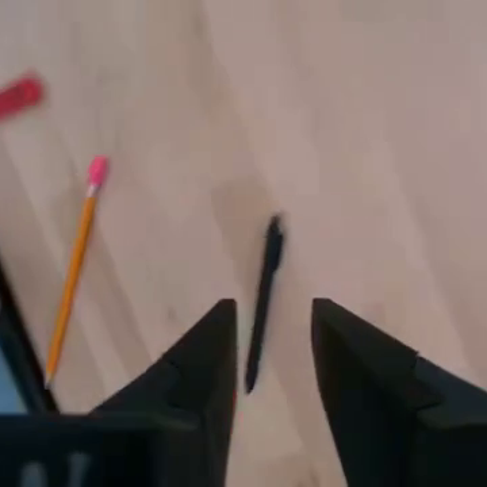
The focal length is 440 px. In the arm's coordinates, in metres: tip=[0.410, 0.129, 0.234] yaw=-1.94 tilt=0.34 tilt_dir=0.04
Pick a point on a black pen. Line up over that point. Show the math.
Black pen: at (276, 230)
Spot straight below the gripper: (289, 252)
Gap right in the image ~ -0.010 m
Gap up in the image ~ 0.018 m
Image right, in the arm's axes = (cos(yaw), sin(yaw)) = (cos(-1.94), sin(-1.94)) = (-0.361, -0.933)
Image up, in the arm's axes = (-sin(yaw), cos(yaw)) = (0.933, -0.361)
Move = gap right * image right + gap up * image up = -0.010 * (-0.361, -0.933) + 0.018 * (0.933, -0.361) = (0.020, 0.003) m
New position = tip + move = (0.410, 0.129) + (0.020, 0.003) = (0.430, 0.132) m
Distance to move = sqrt(0.020**2 + 0.003**2) = 0.02022 m
Lined up before moving (within 0.02 m)? 0.02022 >= 0.02, so no
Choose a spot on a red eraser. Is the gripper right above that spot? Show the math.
Red eraser: at (20, 95)
Spot straight below the gripper: (289, 252)
Gap right in the image ~ -0.218 m
Gap up in the image ~ 0.127 m
Image right, in the arm's axes = (cos(yaw), sin(yaw)) = (cos(-1.94), sin(-1.94)) = (-0.361, -0.933)
Image up, in the arm's axes = (-sin(yaw), cos(yaw)) = (0.933, -0.361)
Move = gap right * image right + gap up * image up = -0.218 * (-0.361, -0.933) + 0.127 * (0.933, -0.361) = (0.197, 0.158) m
New position = tip + move = (0.410, 0.129) + (0.197, 0.158) = (0.607, 0.287) m
Distance to move = sqrt(0.197**2 + 0.158**2) = 0.253 m
Lined up (within 0.02 m)? 0.253 >= 0.02, so no
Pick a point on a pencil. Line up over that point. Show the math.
Pencil: at (99, 164)
Spot straight below the gripper: (289, 252)
Gap right in the image ~ -0.152 m
Gap up in the image ~ 0.071 m
Image right, in the arm's axes = (cos(yaw), sin(yaw)) = (cos(-1.94), sin(-1.94)) = (-0.361, -0.933)
Image up, in the arm's axes = (-sin(yaw), cos(yaw)) = (0.933, -0.361)
Move = gap right * image right + gap up * image up = -0.152 * (-0.361, -0.933) + 0.071 * (0.933, -0.361) = (0.121, 0.116) m
New position = tip + move = (0.410, 0.129) + (0.121, 0.116) = (0.531, 0.245) m
Distance to move = sqrt(0.121**2 + 0.116**2) = 0.168 m
Lined up before moving (within 0.02 m)? 0.168 >= 0.02, so no
